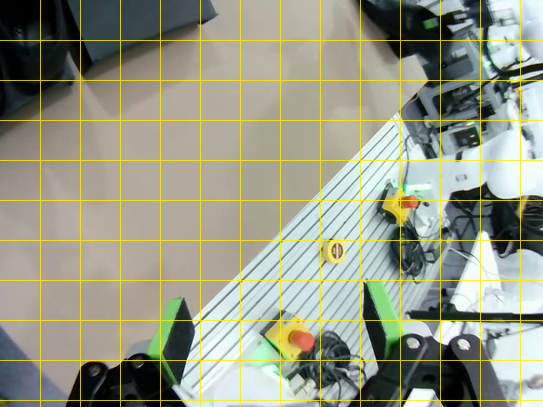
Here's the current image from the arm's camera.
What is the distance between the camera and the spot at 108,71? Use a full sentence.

From where the picture was taken, the spot at 108,71 is about 39.5 centimetres away.

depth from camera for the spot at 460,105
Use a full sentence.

The depth of the spot at 460,105 is 237.6 centimetres.

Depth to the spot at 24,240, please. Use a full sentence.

The distance from the camera to the spot at 24,240 is 31.4 centimetres.

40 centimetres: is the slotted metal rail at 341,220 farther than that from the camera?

Yes.

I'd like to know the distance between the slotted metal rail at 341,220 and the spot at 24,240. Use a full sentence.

The vector from the slotted metal rail at 341,220 to the spot at 24,240 has a length of 68.9 centimetres.

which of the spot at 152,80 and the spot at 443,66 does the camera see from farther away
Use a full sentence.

Between the spot at 152,80 and the spot at 443,66, the greater distance from the camera belongs to the spot at 443,66.

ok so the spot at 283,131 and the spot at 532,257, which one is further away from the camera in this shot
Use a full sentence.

Comparing the spot at 283,131 with the spot at 532,257, the object at greater depth is the spot at 532,257.

